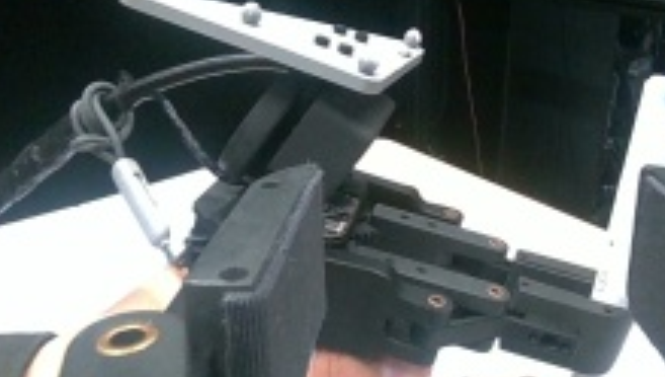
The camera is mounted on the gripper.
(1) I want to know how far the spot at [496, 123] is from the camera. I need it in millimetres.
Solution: 1611 millimetres from the camera.
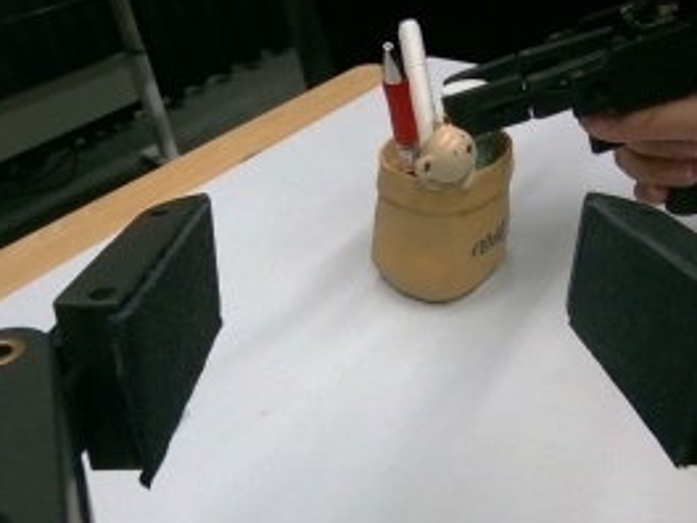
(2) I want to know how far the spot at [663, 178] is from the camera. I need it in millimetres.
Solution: 291 millimetres from the camera.
